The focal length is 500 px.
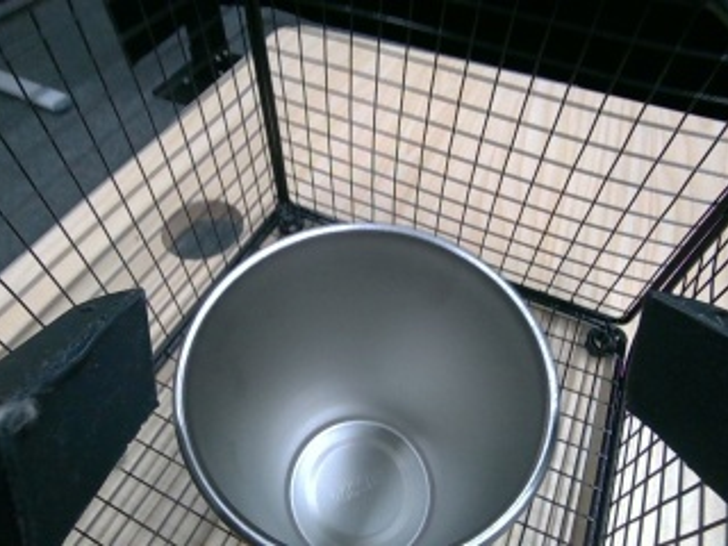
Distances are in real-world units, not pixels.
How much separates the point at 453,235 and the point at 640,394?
0.723 ft

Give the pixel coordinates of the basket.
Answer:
(501, 146)

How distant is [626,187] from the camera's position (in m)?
0.325

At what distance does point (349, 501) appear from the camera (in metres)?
0.205

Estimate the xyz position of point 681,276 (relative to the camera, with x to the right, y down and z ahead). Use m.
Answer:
(0.132, 0.001, 0.209)

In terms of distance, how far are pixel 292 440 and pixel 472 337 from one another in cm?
10.1

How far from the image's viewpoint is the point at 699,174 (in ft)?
1.095

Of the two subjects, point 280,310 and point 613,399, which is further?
point 613,399

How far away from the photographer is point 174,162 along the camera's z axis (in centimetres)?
34.3

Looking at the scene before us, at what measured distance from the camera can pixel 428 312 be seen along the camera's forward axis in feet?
0.504

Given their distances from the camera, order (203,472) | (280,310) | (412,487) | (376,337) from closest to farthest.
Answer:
1. (203,472)
2. (280,310)
3. (376,337)
4. (412,487)

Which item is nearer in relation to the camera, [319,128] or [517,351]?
[517,351]

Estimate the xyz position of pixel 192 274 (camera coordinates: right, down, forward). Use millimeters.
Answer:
(-98, 1, 278)

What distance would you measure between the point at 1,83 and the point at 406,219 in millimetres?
1732

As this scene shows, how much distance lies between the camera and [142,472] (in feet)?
0.700

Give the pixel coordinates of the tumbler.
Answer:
[365, 385]

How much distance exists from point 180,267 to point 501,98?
269mm

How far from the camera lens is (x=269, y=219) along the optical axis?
0.974 ft

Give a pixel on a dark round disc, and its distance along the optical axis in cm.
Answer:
(203, 228), 29.8 cm

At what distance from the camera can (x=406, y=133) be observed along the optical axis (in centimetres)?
36.3
